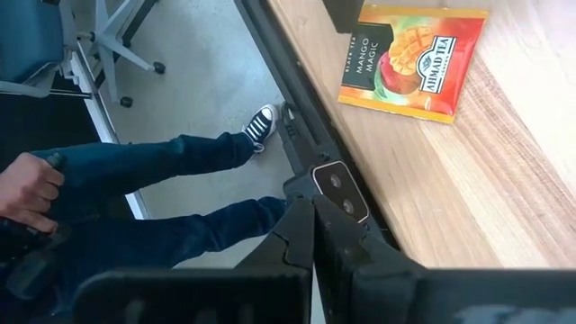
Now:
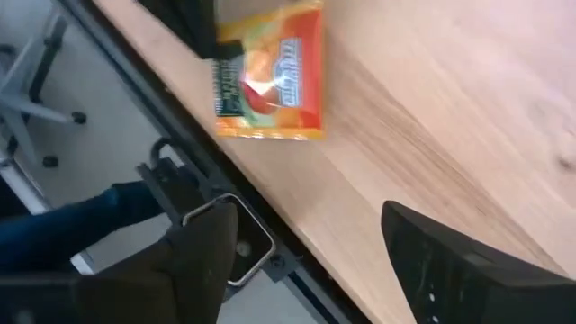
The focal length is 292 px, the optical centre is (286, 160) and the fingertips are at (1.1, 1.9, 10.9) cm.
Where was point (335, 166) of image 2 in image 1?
[441, 158]
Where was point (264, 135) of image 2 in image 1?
[386, 113]
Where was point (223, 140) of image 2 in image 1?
[340, 111]
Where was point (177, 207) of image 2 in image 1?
[302, 161]
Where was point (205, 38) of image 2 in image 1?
[349, 14]
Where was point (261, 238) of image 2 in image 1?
[359, 204]
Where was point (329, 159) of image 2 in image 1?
[438, 150]
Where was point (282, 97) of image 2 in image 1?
[424, 84]
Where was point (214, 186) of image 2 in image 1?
[324, 153]
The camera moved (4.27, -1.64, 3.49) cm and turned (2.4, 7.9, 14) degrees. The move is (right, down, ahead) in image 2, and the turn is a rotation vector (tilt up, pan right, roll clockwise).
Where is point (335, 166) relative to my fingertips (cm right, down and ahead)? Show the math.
In image 1: (441, 158)
Lens distortion: small
With the camera's turn undone = (441, 158) rotated by (-2.4, -7.9, -14) degrees = (390, 139)
Disparity in x = 390 − 335 = 55 px
Pixels from centre = 390 − 286 = 104 px
Depth = (focal length × move right − pixels from centre × move ahead) ÷ disparity = (292 × 4.27 − 104 × 3.49) ÷ 55 = (1246.84 − 362.96) ÷ 55 = 883.88 ÷ 55 = 16.1 cm
Right of the camera = (x − centre x) × depth ÷ focal length = (335 − 286) × 16.1 ÷ 292 = 2.7 cm
Down from the camera = (y − centre y) × depth ÷ focal length = (166 − 160) × 16.1 ÷ 292 = 0.3 cm
Offset = (right, down, depth) − fingertips = (2.7, 0.3, 16.1) − (1.1, 1.9, 10.9) = (1.6, -1.6, 5.2) cm
Between the fingers? no
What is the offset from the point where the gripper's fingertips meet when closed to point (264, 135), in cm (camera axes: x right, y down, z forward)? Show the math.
In image 1: (386, 113)
Lens distortion: small
With the camera's turn undone = (386, 113) rotated by (-2.4, -7.9, -14) degrees = (331, 110)
Disparity in x = 331 − 264 = 67 px
Pixels from centre = 331 − 286 = 45 px
Depth = (focal length × move right − pixels from centre × move ahead) ÷ disparity = (292 × 4.27 − 45 × 3.49) ÷ 67 = (1246.84 − 157.05) ÷ 67 = 1089.79 ÷ 67 = 16.3 cm
Right of the camera = (x − centre x) × depth ÷ focal length = (264 − 286) × 16.3 ÷ 292 = -1.2 cm
Down from the camera = (y − centre y) × depth ÷ focal length = (135 − 160) × 16.3 ÷ 292 = -1.4 cm
Offset = (right, down, depth) − fingertips = (-1.2, -1.4, 16.3) − (1.1, 1.9, 10.9) = (-2.3, -3.3, 5.4) cm
Between the fingers? no
